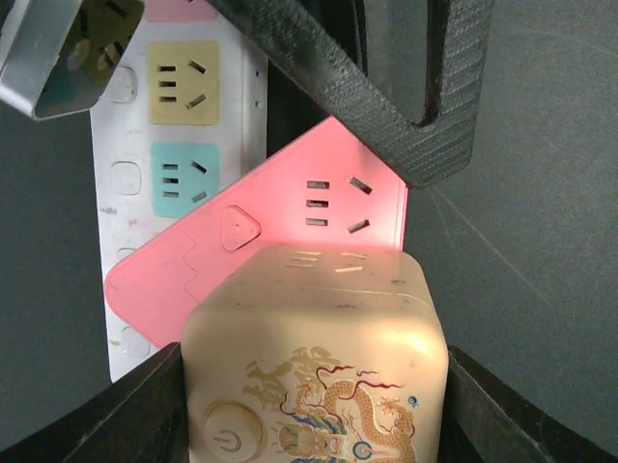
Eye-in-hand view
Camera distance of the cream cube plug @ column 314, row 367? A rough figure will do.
About 75 millimeters.
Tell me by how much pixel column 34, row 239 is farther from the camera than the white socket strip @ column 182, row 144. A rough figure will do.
About 69 millimeters.
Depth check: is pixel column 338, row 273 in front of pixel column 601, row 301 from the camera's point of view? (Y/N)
Y.
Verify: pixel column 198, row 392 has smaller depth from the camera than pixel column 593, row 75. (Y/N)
Y.
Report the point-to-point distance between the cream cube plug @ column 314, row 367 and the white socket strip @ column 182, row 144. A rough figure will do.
About 125 millimeters.
